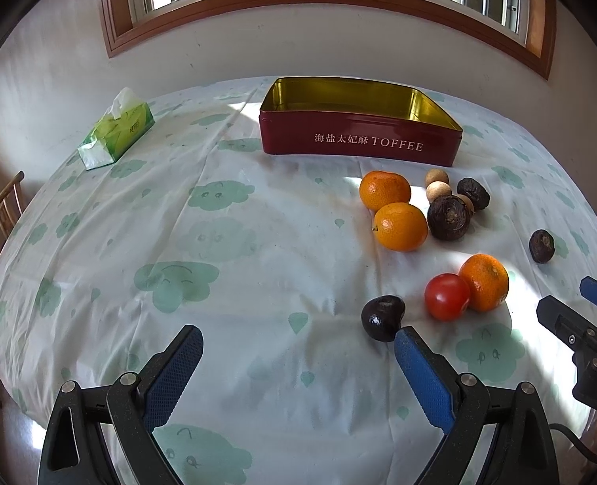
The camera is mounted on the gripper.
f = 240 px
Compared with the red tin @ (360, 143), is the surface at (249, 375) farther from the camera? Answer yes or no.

no

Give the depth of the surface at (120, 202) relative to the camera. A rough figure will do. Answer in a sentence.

The depth of the surface at (120, 202) is 23 centimeters.

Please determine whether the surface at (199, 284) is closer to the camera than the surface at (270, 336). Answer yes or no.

no

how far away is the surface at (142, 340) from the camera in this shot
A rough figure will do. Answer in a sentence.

The scene depth at the surface at (142, 340) is 13 centimeters.

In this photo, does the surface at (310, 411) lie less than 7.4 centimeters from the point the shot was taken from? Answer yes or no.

no

